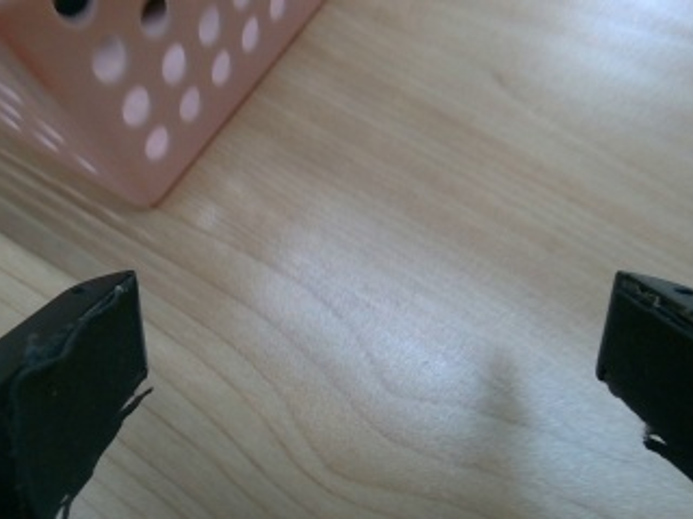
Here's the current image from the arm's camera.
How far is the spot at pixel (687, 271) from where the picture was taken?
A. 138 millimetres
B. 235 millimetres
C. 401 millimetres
A. 138 millimetres

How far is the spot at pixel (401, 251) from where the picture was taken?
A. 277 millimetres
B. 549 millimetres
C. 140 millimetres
C. 140 millimetres

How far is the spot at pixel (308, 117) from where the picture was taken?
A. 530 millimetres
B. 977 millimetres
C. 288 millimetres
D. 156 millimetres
D. 156 millimetres

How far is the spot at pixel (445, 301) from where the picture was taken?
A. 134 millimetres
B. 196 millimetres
A. 134 millimetres

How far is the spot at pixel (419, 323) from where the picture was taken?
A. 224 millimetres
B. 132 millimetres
B. 132 millimetres

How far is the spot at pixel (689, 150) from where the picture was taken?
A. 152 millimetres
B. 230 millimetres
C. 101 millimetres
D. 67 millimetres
A. 152 millimetres

